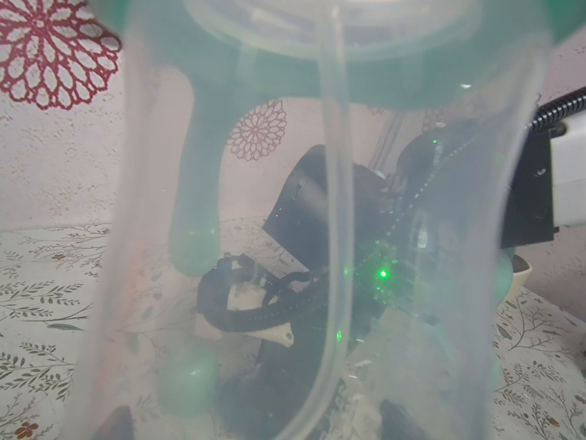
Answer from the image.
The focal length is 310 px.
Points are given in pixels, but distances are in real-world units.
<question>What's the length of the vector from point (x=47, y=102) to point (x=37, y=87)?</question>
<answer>0.021 m</answer>
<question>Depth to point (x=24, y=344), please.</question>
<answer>0.297 m</answer>
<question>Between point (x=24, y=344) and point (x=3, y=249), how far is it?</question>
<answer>0.186 m</answer>
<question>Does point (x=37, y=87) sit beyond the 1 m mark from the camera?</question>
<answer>nope</answer>
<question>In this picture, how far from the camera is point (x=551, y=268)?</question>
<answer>0.698 m</answer>
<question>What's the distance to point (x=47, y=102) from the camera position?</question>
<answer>0.437 m</answer>
